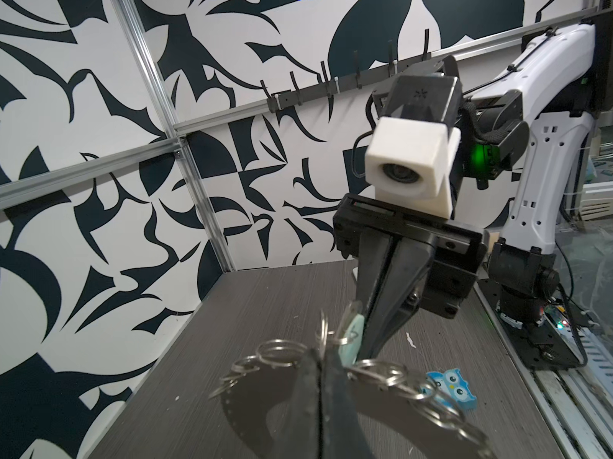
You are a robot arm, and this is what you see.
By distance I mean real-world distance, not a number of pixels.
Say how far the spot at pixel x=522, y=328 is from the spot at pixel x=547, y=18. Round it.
~0.59 metres.
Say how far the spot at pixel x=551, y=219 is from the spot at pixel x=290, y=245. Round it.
~0.66 metres.
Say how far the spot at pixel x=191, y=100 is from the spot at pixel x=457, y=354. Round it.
~0.85 metres.
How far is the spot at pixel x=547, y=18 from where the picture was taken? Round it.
~0.49 metres.
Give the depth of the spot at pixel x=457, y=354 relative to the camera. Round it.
~0.44 metres.
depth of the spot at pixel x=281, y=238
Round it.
~0.87 metres.
